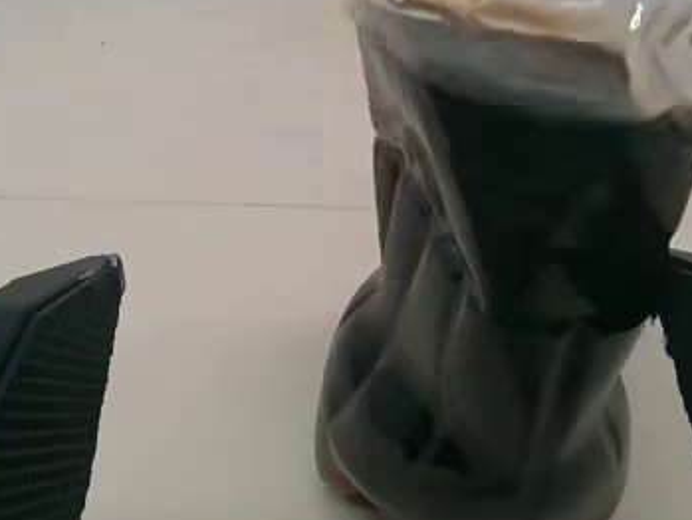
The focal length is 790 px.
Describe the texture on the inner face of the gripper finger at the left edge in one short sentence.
It is covered in fine ridges that form a grid-like pattern.
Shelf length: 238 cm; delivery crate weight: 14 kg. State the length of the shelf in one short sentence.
The shelf is 238 cm long.
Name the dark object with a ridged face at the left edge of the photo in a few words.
A gripper finger
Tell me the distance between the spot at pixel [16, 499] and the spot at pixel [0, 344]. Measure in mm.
Just about 14 mm.
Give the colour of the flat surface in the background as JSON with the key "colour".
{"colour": "off-white"}
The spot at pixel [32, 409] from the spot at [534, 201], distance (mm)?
About 54 mm, straight-line.
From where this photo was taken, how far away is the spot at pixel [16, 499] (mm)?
Maybe 68 mm.
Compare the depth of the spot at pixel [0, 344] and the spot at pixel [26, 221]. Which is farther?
The spot at pixel [26, 221], I'd say.
